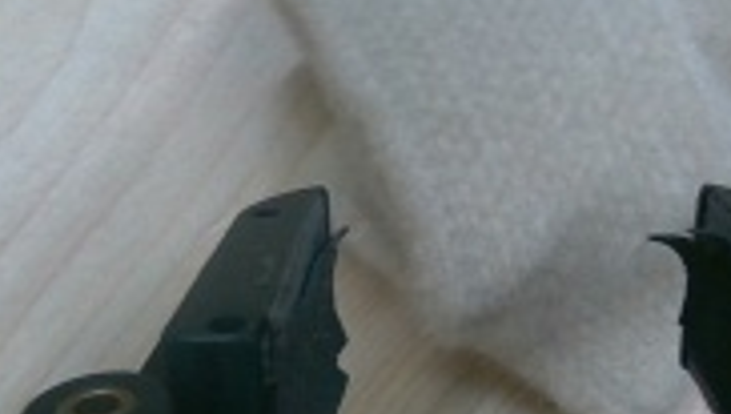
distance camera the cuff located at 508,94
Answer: It's 12.7 cm away.
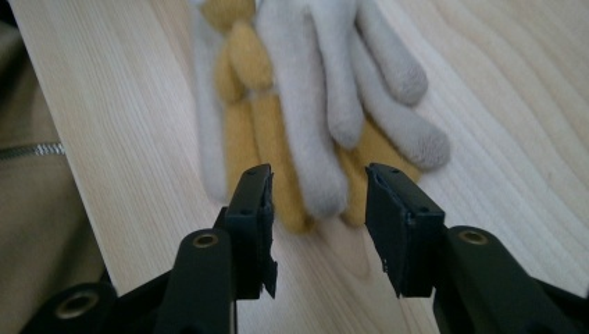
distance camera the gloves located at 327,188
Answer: It's 12.7 cm away.
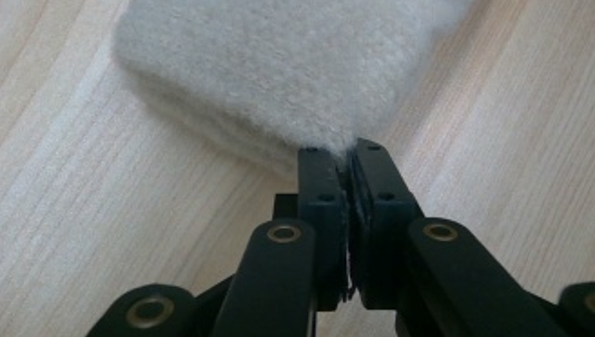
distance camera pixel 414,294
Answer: It's 7.5 cm away.
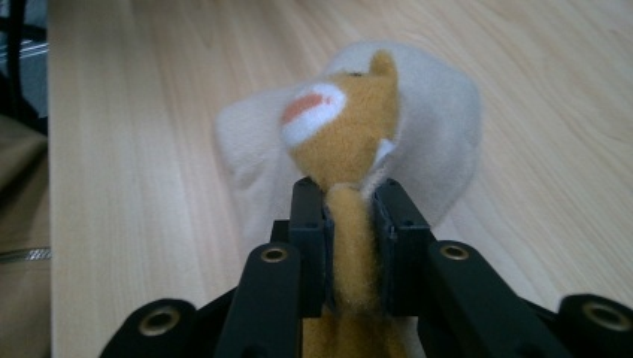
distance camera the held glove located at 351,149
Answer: It's 9.6 cm away.
